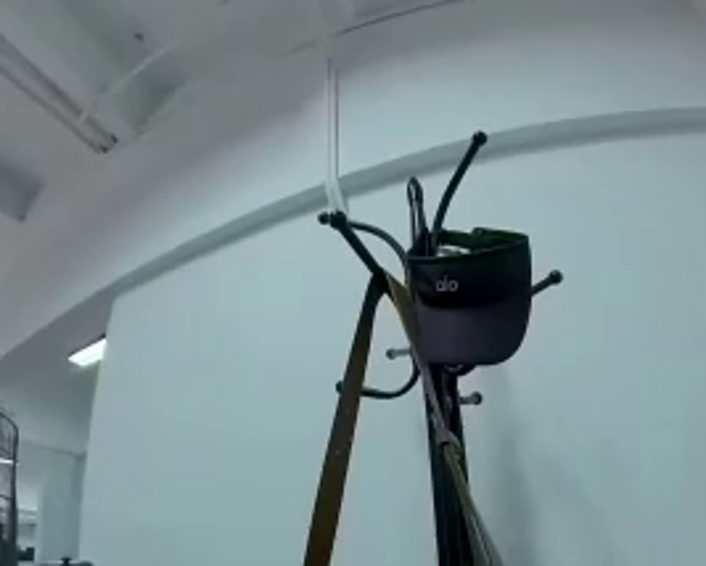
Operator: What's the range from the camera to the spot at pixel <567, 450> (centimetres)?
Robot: 65.0 centimetres
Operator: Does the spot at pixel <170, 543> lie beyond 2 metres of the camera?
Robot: no
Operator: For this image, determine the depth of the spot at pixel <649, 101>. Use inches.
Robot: 41.0 inches
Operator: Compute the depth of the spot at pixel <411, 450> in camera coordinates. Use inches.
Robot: 30.4 inches
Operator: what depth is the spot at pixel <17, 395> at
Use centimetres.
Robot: 218.3 centimetres
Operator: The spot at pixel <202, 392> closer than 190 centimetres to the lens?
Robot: yes
